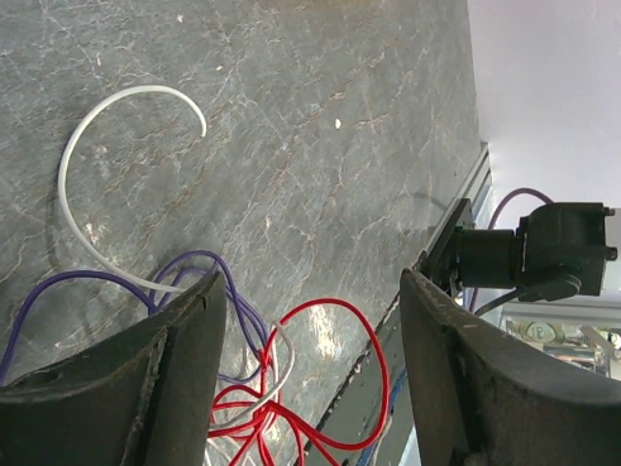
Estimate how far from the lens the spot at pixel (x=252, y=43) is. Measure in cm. roughly 22.6 cm
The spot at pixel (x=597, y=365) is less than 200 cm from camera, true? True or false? true
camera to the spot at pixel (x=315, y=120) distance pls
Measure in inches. roughly 11.0 in
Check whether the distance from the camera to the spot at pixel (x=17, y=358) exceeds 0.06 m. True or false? true
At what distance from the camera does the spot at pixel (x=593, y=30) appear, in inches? roughly 24.9 in
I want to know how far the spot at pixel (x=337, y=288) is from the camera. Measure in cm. roughly 30.3 cm
